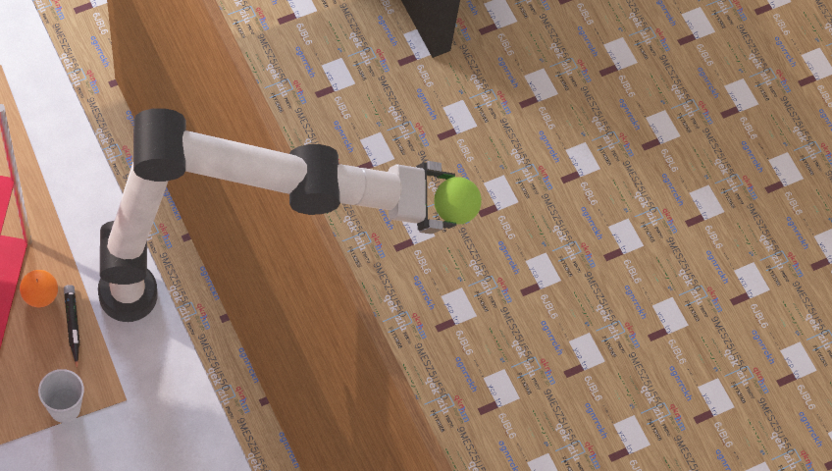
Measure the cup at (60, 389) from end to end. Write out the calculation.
Real span: about 8.0 cm
Edges: (55, 419), (64, 369)
Span in pixels = sqrt((64 - 55)^2 + (419 - 369)^2) = 51 px
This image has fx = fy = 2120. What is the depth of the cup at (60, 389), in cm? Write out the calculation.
Depth = focal length * real span / span in pixels = 2120 * 8.0 / 51 = 332.5 cm
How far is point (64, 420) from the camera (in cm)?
336.8
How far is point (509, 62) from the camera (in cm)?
474.2
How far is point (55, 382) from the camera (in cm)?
335.8
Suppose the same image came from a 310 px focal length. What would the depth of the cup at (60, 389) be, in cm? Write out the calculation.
Depth = focal length * real span / span in pixels = 310 * 8.0 / 51 = 48.6 cm
